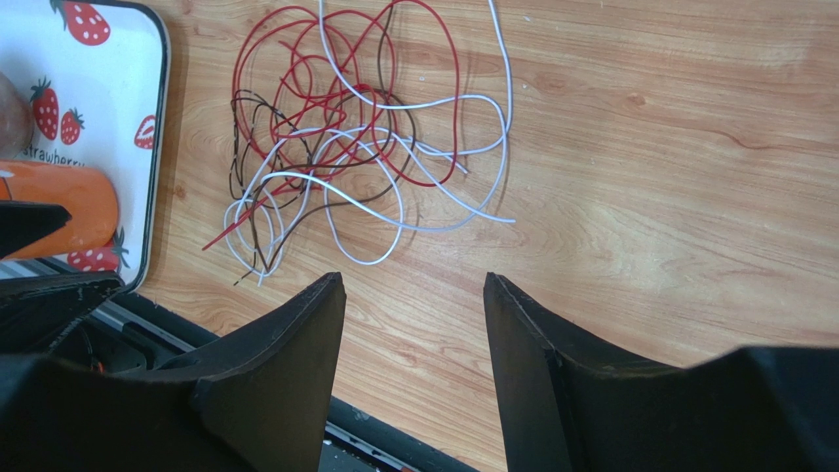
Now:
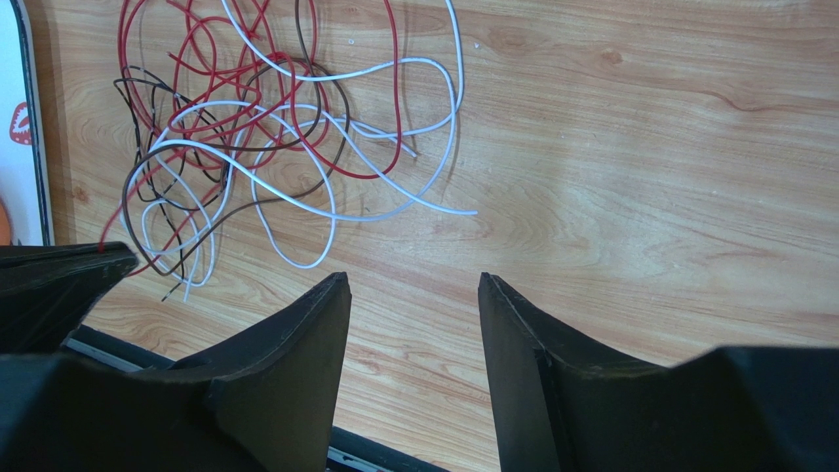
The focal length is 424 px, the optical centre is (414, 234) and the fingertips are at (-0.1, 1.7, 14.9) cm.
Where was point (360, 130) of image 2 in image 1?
[423, 149]
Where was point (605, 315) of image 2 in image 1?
[625, 322]
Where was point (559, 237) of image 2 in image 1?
[586, 249]
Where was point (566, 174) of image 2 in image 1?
[594, 195]
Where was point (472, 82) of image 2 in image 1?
[518, 115]
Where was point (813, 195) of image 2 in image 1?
[813, 223]
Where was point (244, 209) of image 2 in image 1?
[316, 211]
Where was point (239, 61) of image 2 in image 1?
[329, 89]
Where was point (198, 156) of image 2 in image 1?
[283, 164]
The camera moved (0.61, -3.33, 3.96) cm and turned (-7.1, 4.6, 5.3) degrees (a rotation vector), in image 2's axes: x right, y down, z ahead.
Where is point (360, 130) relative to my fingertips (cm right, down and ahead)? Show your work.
Match in image 1: (423, 149)
Lens distortion: small
Without the rotation = (423, 149) rotated by (7.1, -4.6, -5.3) degrees = (378, 94)
Disparity in y = 94 − 130 = -36 px
Pixels from centre = 94 − 234 = -140 px
Depth = (focal length × move down − pixels from centre × move ahead) / disparity = (424 × (-3.33) − (-140) × 3.96) / (-36) = (-1411.92 − (-554.4)) / (-36) = -857.52 / (-36) = 23.8 cm
Right of the camera = (x − centre x) × depth / focal length = (360 − 414) × 23.8 / 424 = -3.0 cm
Down from the camera = (y − centre y) × depth / focal length = (130 − 234) × 23.8 / 424 = -5.8 cm
Offset = (right, down, depth) − fingertips = (-3.0, -5.8, 23.8) − (-0.1, 1.7, 14.9) = (-2.9, -7.5, 8.9) cm
Would the fingertips close on that exact spot? no
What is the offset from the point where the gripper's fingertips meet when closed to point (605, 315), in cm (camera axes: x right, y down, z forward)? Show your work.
Match in image 1: (625, 322)
Lens distortion: small
Without the rotation = (625, 322) rotated by (7.1, -4.6, -5.3) degrees = (586, 249)
Disparity in y = 249 − 315 = -66 px
Pixels from centre = 249 − 234 = 15 px
Depth = (focal length × move down − pixels from centre × move ahead) / disparity = (424 × (-3.33) − 15 × 3.96) / (-66) = (-1411.92 − 59.4) / (-66) = -1471.32 / (-66) = 22.3 cm
Right of the camera = (x − centre x) × depth / focal length = (605 − 414) × 22.3 / 424 = 10.0 cm
Down from the camera = (y − centre y) × depth / focal length = (315 − 234) × 22.3 / 424 = 4.3 cm
Offset = (right, down, depth) − fingertips = (10.0, 4.3, 22.3) − (-0.1, 1.7, 14.9) = (10.1, 2.6, 7.4) cm
Would the fingertips close on that exact spot? no
